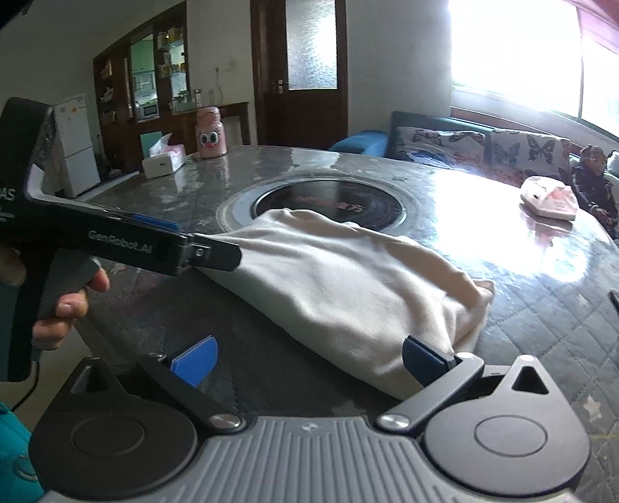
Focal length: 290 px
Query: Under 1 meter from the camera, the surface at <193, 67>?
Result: no
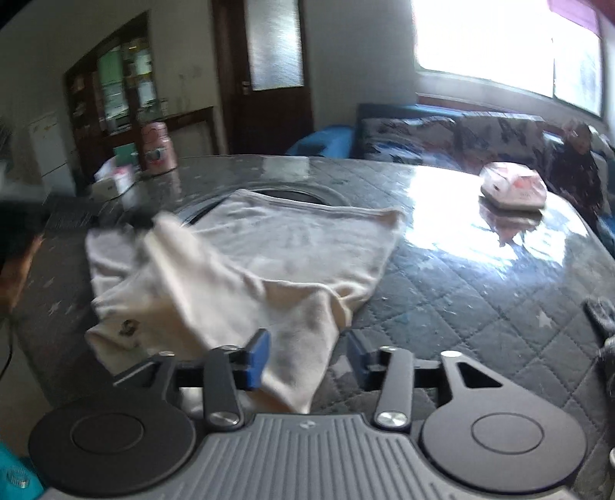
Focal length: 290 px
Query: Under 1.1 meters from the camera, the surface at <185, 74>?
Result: no
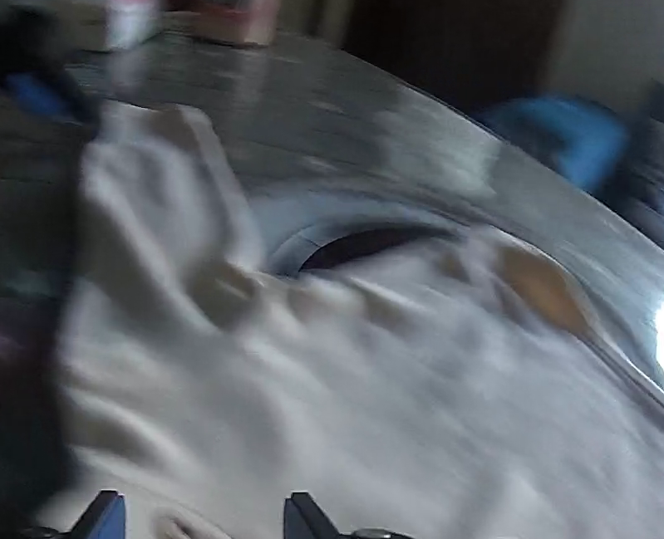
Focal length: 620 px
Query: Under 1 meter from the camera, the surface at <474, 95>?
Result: no
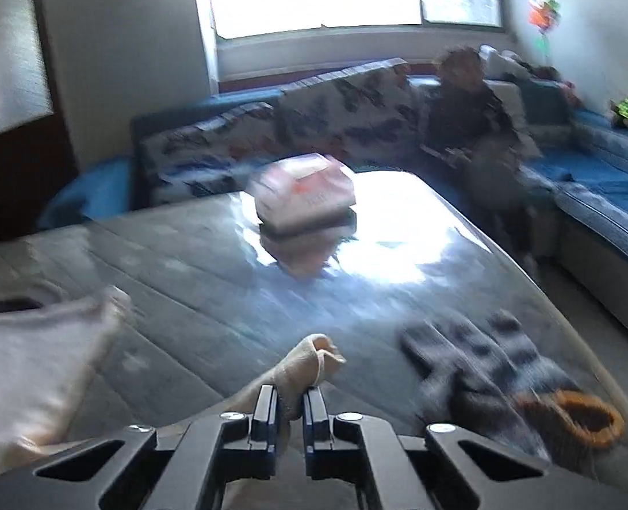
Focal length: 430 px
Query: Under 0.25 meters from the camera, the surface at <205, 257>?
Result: no
